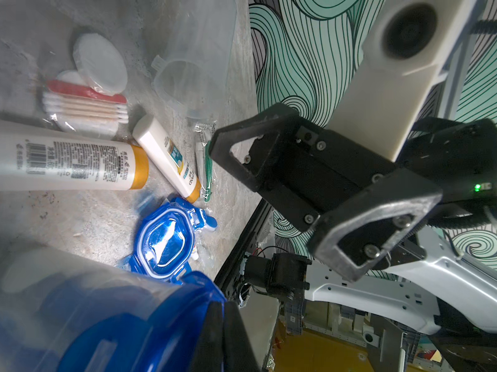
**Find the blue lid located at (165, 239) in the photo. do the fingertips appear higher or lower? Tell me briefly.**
In the photo, the fingertips appear lower than the blue lid located at (165, 239).

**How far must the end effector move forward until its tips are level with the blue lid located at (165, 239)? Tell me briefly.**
About 15 cm along the axis.

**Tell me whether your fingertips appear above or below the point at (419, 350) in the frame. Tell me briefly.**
The fingertips appear above the point at (419, 350) in the frame.

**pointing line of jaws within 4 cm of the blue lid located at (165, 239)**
no

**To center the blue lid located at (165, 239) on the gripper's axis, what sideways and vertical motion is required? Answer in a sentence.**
You'd move 7 cm to the left and 9 cm down.

